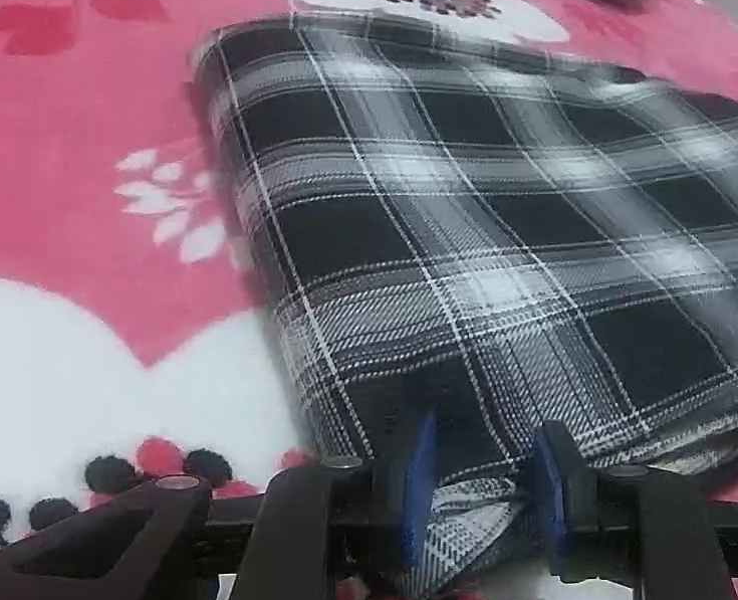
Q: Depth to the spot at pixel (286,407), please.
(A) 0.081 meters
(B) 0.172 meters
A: B
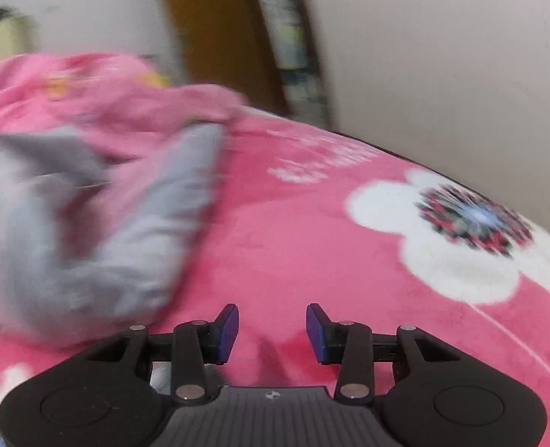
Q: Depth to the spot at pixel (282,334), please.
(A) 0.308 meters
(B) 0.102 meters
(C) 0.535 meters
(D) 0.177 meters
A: D
